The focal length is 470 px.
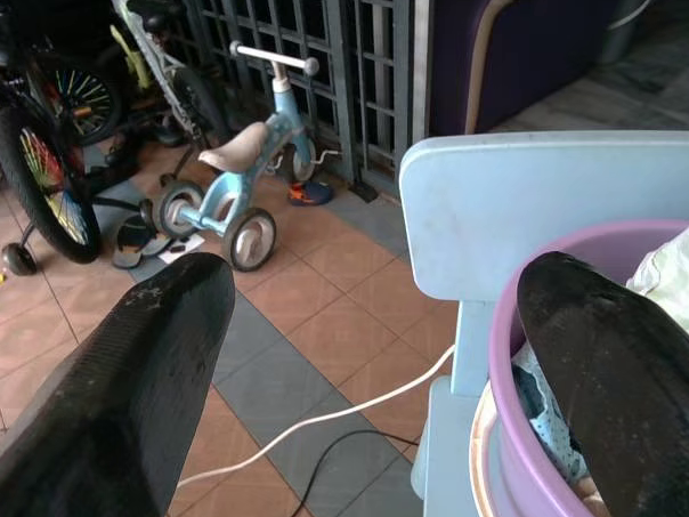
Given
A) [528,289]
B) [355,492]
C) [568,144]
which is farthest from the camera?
[355,492]

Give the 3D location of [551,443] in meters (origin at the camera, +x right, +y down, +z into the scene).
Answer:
(0.124, 0.111, 0.271)

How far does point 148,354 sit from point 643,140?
45.8cm

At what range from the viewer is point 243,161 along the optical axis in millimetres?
1195

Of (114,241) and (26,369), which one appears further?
(114,241)

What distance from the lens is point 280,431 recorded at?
918 mm

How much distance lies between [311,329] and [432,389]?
48.1 cm

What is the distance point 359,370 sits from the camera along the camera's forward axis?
990mm

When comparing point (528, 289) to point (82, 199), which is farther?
point (82, 199)

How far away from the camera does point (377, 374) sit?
97.9cm

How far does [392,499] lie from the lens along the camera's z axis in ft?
2.693

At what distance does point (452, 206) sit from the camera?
45.0 cm

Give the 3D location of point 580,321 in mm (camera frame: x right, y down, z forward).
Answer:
(40, 11, 77)

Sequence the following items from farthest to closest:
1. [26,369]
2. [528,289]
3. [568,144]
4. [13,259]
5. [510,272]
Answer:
[13,259] → [26,369] → [510,272] → [568,144] → [528,289]

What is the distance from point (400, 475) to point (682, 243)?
2.248 ft

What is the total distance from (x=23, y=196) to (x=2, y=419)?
485 mm

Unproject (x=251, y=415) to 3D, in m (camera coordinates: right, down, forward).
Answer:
(-0.191, 0.325, 0.947)

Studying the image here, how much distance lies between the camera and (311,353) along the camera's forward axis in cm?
102.9

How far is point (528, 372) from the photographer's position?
1.001ft

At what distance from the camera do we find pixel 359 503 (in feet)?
2.697

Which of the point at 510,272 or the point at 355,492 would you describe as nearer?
the point at 510,272

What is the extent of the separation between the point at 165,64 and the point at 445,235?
132.2 centimetres

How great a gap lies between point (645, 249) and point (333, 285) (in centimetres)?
80.9
